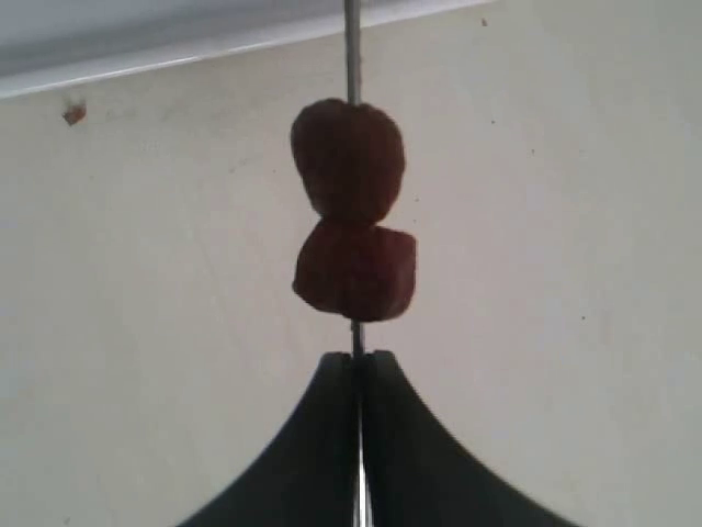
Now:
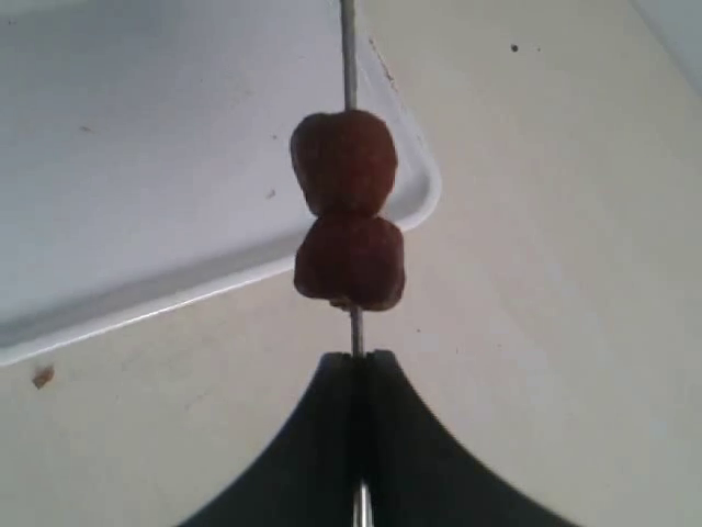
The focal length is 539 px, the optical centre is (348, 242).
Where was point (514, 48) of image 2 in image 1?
out of view
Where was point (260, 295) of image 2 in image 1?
[318, 59]
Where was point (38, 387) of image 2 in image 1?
[70, 123]
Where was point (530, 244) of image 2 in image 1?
[638, 41]
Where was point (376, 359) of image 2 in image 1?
on the gripper
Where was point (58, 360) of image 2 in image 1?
[91, 96]
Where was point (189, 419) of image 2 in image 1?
[234, 183]
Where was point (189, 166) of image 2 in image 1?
out of view
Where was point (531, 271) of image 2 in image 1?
[632, 74]
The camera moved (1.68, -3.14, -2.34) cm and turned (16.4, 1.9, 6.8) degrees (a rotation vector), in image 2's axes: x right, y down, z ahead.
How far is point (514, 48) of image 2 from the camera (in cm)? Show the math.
Match in image 1: out of view, so can't triangulate
Depth ~ 34.1 cm
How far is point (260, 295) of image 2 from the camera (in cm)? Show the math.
Match in image 1: (318, 59)
Lens distortion: small
Without the rotation = (318, 59) rotated by (-16.4, -1.9, -6.8) degrees = (290, 225)
Disparity in y = 225 - 295 = -70 px
Pixels from centre = 225 - 242 = -17 px
Depth = (focal length * move down - pixels from centre * move ahead) / disparity = (539 * (-3.14) - (-17) * (-2.34)) / (-70) = (-1692.46 - 39.78) / (-70) = -1732.24 / (-70) = 24.7 cm
